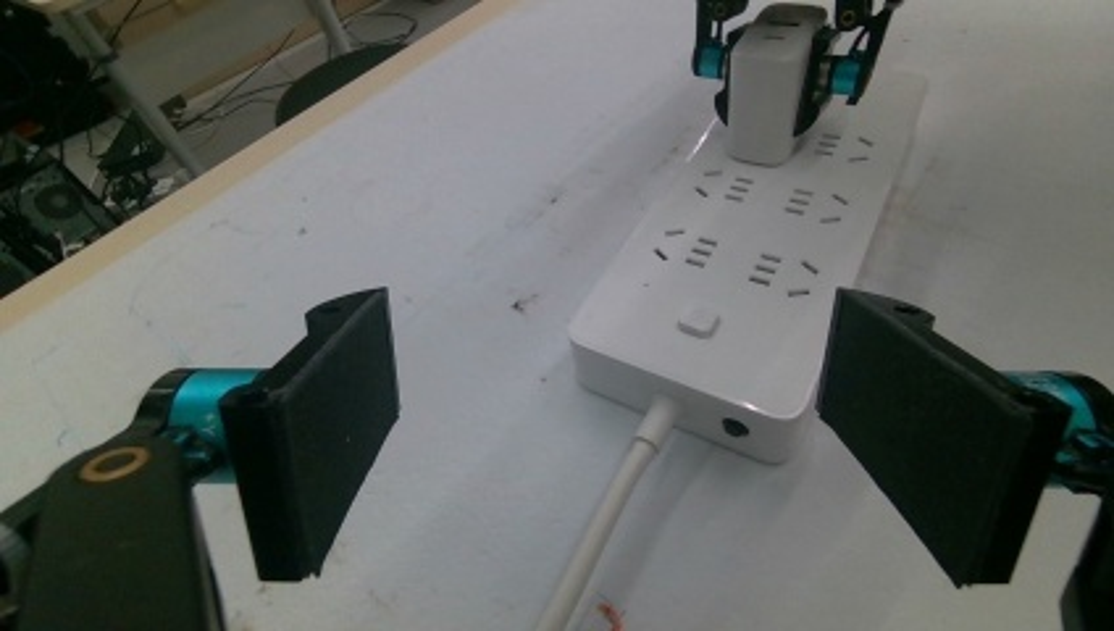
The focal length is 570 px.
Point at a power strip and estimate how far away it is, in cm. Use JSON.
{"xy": [697, 329], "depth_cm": 19.9}
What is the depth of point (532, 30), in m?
0.46
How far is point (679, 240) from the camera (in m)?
0.23
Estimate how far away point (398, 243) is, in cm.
31.1
